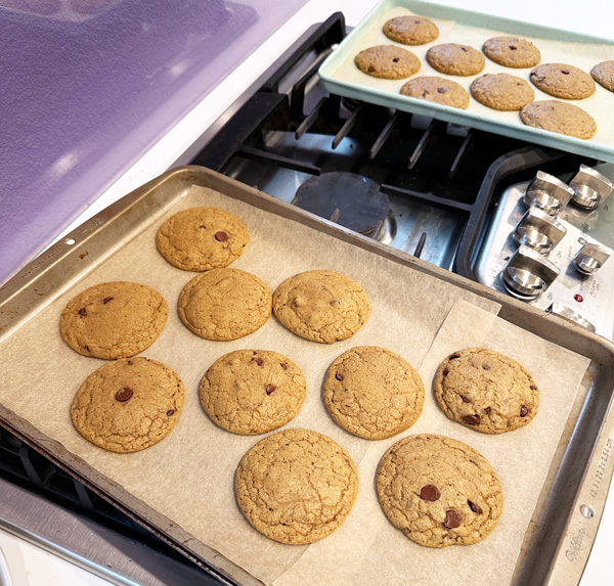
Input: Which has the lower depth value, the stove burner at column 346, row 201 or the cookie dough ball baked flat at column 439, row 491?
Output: It looks like the cookie dough ball baked flat is nearer.
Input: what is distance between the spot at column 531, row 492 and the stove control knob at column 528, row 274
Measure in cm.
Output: They're about 19.2 cm apart.
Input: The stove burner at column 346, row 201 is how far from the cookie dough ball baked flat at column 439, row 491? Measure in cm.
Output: ~30.4 cm
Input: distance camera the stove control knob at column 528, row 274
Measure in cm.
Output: Around 66.4 cm.
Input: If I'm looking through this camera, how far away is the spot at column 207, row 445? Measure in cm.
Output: 60.4 cm from the camera.
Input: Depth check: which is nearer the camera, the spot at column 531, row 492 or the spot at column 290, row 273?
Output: The spot at column 531, row 492 is in front.
